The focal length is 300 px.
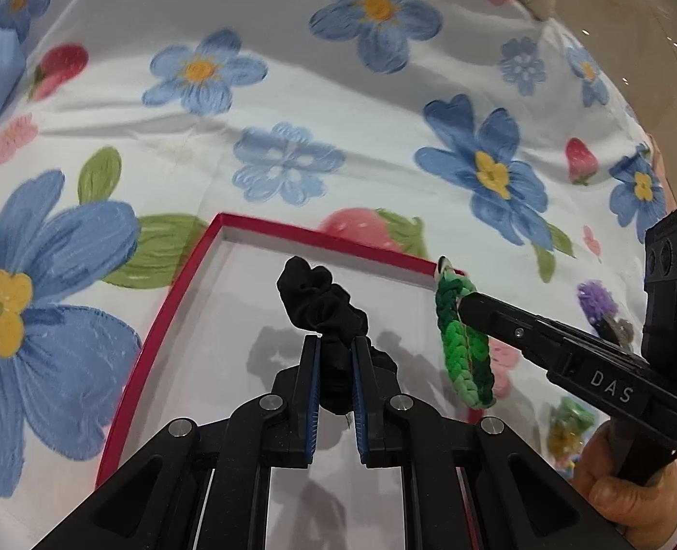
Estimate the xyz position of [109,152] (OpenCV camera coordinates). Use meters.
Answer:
(-0.229, -0.122, 0.215)

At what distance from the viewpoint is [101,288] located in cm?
16.0

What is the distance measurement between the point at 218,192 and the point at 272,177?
5.7 cm

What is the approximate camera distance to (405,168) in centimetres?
32.0

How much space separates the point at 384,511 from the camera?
0.138 meters

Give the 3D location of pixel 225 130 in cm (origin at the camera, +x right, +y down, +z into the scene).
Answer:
(-11.5, -14.8, 26.4)

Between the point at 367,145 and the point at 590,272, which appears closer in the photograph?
the point at 367,145

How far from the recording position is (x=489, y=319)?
13.8cm

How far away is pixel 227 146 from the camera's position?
266 millimetres

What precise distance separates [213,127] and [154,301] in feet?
0.621

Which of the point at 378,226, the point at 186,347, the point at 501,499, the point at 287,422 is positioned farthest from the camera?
the point at 378,226

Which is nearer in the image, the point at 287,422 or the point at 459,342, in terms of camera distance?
the point at 287,422

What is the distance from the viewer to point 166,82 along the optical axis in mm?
247

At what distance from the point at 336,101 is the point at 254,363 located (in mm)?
307

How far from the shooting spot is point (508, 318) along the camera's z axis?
12.8 centimetres

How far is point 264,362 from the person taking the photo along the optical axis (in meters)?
0.183

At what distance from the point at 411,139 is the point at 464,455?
37.5 cm

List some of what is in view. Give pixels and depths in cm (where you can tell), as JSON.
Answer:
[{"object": "red-rimmed box", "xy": [211, 322], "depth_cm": 18.7}, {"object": "bracelet", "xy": [463, 353]}, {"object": "black scrunchie", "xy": [322, 297], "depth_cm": 12.8}, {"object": "purple hair clip", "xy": [597, 297]}, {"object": "white bedspread", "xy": [299, 96], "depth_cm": 30.3}]
